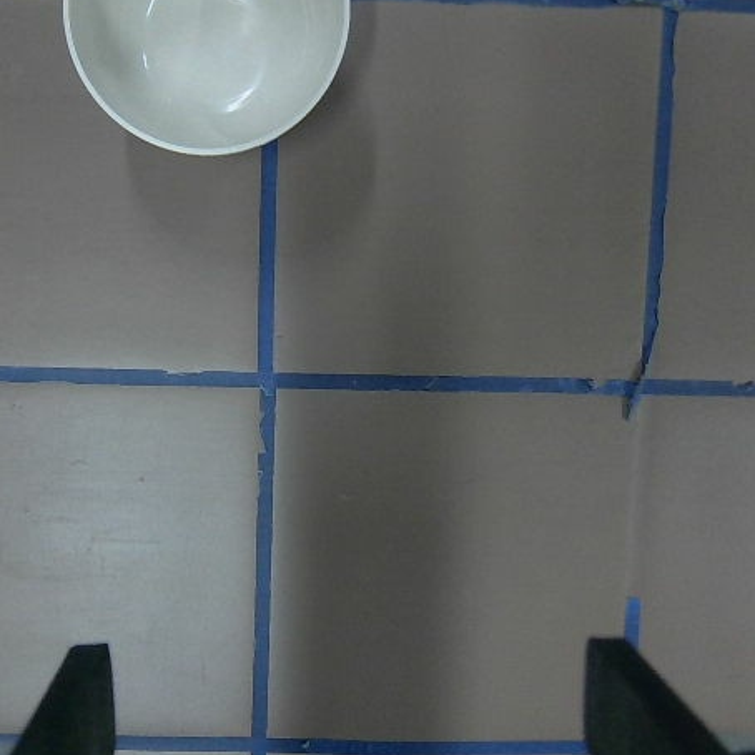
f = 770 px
- gripper advance to level with the white bowl at (207, 65): 0.33 meters
- L/R of the white bowl at (207, 65) w.r.t. gripper: Left
- Fingers up or down in cam image for the white bowl at (207, 65): Up
